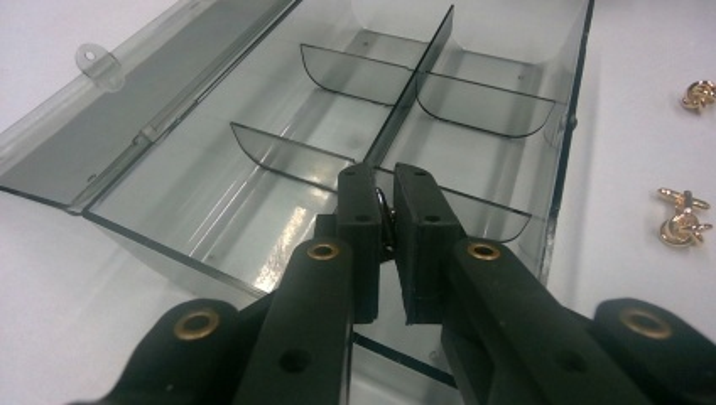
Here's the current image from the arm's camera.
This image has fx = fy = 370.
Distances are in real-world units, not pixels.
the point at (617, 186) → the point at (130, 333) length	20 centimeters
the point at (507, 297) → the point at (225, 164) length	13 centimeters
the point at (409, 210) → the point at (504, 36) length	18 centimeters
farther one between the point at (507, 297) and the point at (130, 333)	The point at (130, 333)
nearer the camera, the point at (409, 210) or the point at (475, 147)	The point at (409, 210)
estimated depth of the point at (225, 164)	16 centimeters
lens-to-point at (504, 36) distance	22 centimeters
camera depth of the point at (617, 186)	15 centimeters
